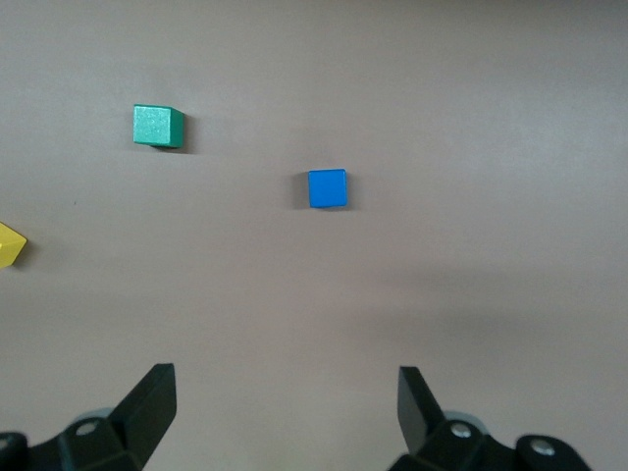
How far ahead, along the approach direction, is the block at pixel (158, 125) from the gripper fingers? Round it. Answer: 14 in
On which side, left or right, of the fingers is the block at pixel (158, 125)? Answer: left
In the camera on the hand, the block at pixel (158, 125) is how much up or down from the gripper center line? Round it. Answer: up 7 in
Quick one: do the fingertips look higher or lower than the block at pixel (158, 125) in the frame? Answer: lower
